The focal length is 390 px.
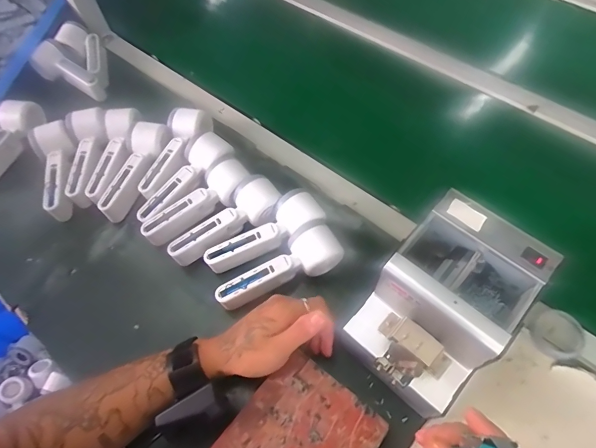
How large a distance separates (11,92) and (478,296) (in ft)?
2.44

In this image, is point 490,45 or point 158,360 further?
point 490,45

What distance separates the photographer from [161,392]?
1.339 feet

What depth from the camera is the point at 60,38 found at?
65.2 centimetres

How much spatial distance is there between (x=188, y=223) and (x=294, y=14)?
1.746 ft

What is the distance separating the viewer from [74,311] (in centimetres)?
50.1

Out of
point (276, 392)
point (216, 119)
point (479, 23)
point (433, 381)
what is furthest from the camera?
point (479, 23)

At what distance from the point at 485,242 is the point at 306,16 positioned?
65.8 centimetres

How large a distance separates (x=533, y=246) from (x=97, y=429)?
45.7 cm

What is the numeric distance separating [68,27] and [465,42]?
4.589 ft

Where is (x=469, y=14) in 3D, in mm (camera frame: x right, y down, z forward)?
(624, -764, 1432)

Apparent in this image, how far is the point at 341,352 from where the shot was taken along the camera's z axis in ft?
1.52

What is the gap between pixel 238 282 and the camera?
1.583ft

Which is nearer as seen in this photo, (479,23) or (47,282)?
(47,282)

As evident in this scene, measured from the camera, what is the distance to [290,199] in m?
0.51

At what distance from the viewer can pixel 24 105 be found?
1.960 feet

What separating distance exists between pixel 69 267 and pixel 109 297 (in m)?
0.07

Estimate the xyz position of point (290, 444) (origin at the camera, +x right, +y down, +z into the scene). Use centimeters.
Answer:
(-0.8, 22.0, 39.4)

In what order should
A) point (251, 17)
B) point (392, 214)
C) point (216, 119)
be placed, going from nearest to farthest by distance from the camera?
point (392, 214) → point (216, 119) → point (251, 17)

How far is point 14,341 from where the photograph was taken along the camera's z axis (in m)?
0.95

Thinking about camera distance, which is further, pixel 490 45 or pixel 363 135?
pixel 490 45

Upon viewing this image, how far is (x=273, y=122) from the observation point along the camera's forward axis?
37.68 inches

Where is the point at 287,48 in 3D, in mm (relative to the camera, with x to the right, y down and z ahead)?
(-22, -381, 855)
